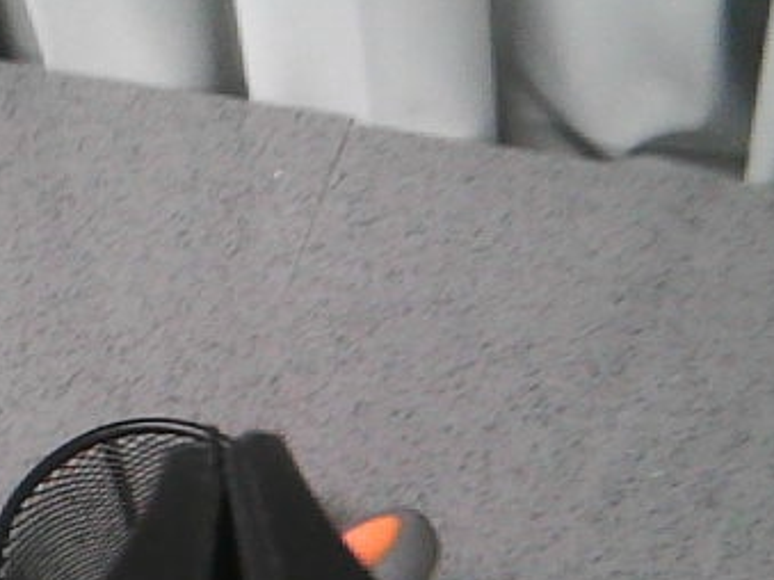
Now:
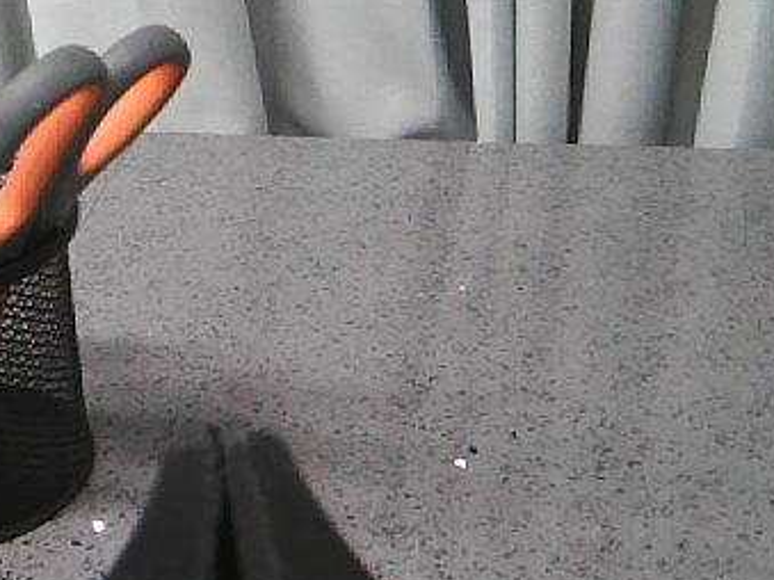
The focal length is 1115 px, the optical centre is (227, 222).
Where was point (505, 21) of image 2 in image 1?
out of view
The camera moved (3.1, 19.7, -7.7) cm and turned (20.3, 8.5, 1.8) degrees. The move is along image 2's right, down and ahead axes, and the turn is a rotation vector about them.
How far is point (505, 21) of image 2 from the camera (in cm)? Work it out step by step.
Match in image 1: out of view, so can't triangulate
Depth by eye ≈ 56.3 cm
